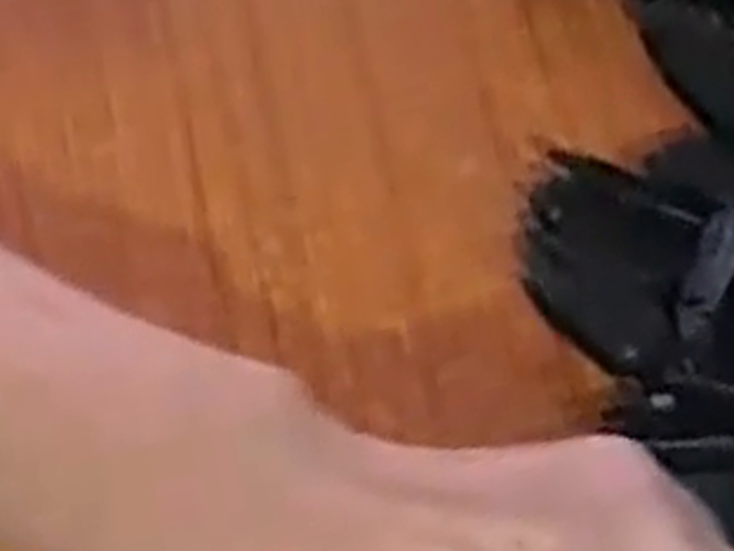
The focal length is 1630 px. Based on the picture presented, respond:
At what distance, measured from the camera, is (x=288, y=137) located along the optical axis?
1.434ft

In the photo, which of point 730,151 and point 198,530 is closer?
point 198,530

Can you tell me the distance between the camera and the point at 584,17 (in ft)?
1.531

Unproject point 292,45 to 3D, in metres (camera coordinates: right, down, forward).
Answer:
(-0.020, -0.064, 0.450)

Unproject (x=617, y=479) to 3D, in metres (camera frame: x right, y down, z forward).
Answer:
(0.048, 0.039, 0.312)

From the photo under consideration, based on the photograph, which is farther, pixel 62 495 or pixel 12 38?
pixel 12 38

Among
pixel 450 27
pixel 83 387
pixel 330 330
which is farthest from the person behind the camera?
pixel 450 27

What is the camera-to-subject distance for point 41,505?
0.303 metres

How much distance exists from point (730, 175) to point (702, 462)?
0.083 meters

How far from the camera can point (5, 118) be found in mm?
434

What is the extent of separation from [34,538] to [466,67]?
0.199 meters

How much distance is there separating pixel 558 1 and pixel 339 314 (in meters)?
0.118

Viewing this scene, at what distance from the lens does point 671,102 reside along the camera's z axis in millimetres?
464

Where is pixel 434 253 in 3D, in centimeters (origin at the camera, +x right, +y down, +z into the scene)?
(1.8, -0.6, 42.4)

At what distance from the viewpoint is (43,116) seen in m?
0.435

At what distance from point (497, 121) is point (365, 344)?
7.6cm

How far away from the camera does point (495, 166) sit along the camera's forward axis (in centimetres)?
43.7

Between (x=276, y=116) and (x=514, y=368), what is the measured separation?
0.095 meters

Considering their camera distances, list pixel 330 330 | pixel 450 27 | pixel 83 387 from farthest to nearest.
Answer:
pixel 450 27, pixel 330 330, pixel 83 387

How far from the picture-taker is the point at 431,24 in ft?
1.487

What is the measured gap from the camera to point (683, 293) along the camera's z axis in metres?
0.400

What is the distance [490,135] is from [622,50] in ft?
0.180

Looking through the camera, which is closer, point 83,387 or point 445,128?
point 83,387
